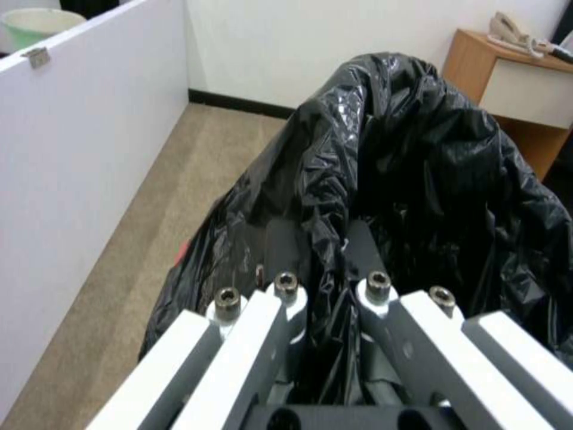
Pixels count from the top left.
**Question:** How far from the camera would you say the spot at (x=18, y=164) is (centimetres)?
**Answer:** about 51.0 cm

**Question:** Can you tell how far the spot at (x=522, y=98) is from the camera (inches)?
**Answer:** about 42.0 in

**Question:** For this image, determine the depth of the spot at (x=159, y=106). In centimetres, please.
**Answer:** about 109.9 cm

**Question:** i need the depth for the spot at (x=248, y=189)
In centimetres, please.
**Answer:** about 15.5 cm

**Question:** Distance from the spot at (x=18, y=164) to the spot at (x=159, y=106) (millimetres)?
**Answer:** about 635 mm

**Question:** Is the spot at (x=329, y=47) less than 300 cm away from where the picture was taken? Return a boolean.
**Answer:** true

